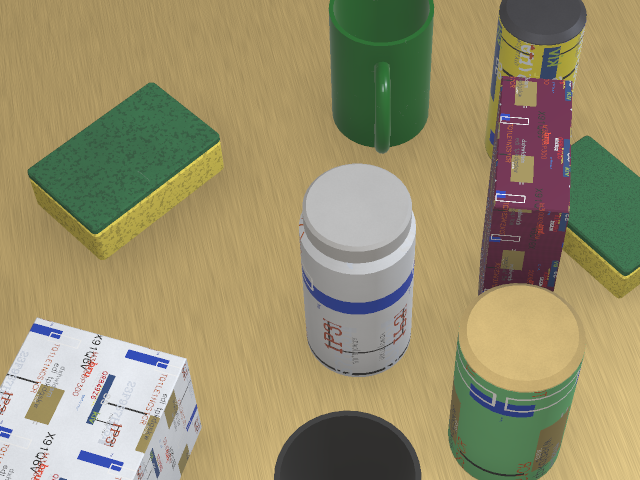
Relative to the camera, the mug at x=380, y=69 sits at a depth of 851 mm.
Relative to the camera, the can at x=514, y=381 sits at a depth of 681 mm.
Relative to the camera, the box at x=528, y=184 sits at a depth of 691 mm.
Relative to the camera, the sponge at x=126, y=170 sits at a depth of 876 mm.
